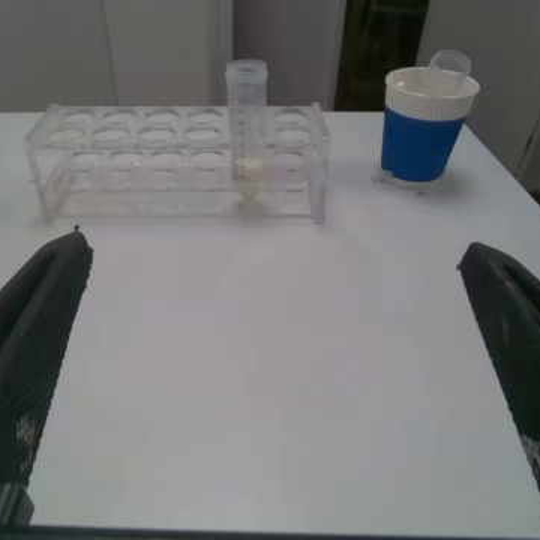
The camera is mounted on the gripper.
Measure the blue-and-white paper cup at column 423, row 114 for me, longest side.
around 100 millimetres
